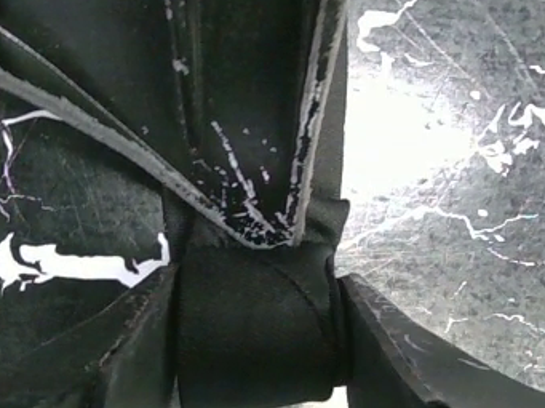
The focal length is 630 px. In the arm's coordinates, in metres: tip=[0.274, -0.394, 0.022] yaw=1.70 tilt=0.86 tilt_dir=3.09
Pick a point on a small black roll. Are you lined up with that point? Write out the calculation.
Small black roll: at (253, 320)
Where the gripper would land, going straight down: (258, 286)
Offset right in the image ≈ -0.005 m
Offset up in the image ≈ -0.004 m
Image right, in the arm's axes = (cos(yaw), sin(yaw)) = (cos(1.70), sin(1.70)) = (-0.129, 0.992)
Image up, in the arm's axes = (-sin(yaw), cos(yaw)) = (-0.992, -0.129)
Move = offset right × image right + offset up × image up = -0.005 × (-0.129, 0.992) + (-0.004) × (-0.992, -0.129) = (0.005, -0.004) m
Goal = tip + move = (0.274, -0.394) + (0.005, -0.004) = (0.279, -0.398) m
Distance to move = √(0.005² + (-0.004)²) = 0.006 m
Lined up (within 0.02 m)? 0.006 < 0.02, so yes
